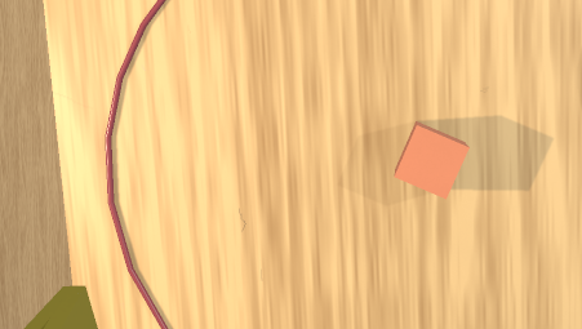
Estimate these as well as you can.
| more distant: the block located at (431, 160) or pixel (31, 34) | Pixel (31, 34) |
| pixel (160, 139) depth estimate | 13.3in |
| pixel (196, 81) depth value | 13.0in |
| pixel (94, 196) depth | 13.7in |
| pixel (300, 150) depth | 12.8in |
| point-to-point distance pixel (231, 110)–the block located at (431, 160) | 4.0in |
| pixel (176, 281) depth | 13.6in |
